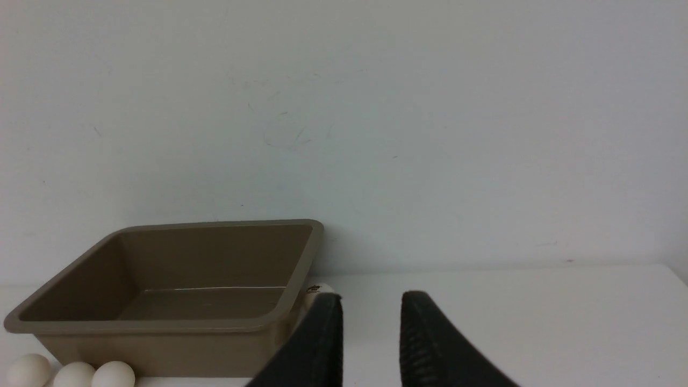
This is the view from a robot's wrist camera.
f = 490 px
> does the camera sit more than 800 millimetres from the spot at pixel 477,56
Nope.
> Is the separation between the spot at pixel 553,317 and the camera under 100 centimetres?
Yep.
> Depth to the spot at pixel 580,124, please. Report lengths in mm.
587
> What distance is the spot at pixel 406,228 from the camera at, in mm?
670
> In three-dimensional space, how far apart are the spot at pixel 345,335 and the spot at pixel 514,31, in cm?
39.7
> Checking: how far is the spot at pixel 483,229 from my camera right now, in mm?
659
